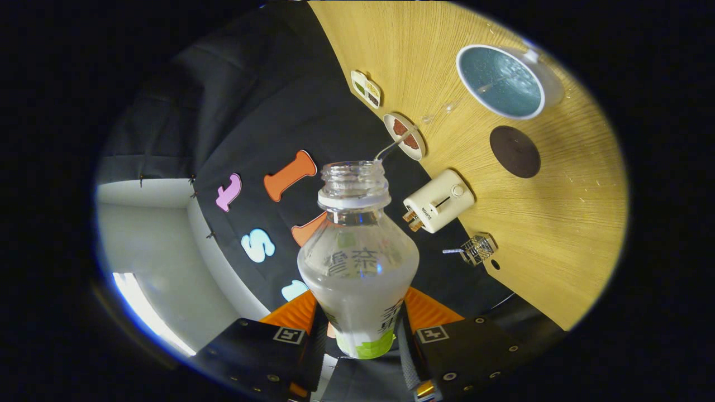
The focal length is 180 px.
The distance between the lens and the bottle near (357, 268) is 75 millimeters.
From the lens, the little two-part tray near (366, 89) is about 460 millimeters away.
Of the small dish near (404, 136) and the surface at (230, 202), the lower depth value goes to the small dish near (404, 136).
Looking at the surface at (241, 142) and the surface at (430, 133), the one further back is the surface at (241, 142).
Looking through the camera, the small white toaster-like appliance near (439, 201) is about 401 millimeters away.
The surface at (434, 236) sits 703 millimeters from the camera.
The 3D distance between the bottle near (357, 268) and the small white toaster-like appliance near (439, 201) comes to 376 millimeters.
